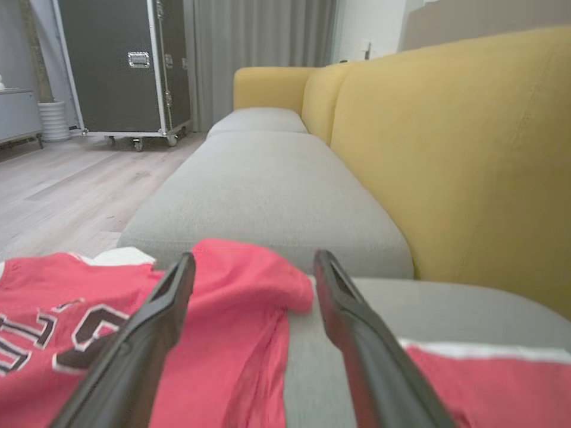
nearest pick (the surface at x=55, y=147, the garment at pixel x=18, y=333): the garment at pixel x=18, y=333
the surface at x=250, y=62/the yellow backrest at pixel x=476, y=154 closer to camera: the yellow backrest at pixel x=476, y=154
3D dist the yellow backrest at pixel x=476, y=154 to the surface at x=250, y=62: 3.18m
